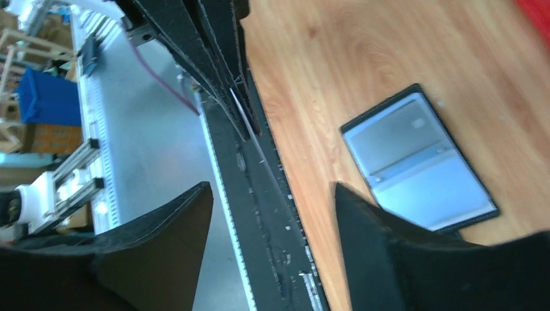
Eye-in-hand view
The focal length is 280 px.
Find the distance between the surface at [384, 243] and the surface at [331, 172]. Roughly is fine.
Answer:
Measured in 3D, the distance from the surface at [384, 243] to the surface at [331, 172] is 29cm.
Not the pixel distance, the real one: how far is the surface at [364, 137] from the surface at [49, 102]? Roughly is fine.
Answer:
Measured point to point, the surface at [364, 137] and the surface at [49, 102] are 282cm apart.
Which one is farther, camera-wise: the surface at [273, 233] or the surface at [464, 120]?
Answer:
Between the surface at [273, 233] and the surface at [464, 120], the one lying at greater depth is the surface at [273, 233].
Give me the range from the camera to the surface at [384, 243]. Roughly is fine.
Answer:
Relative to the camera, the surface at [384, 243] sits at a depth of 7cm.
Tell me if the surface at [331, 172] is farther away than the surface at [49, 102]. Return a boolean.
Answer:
false
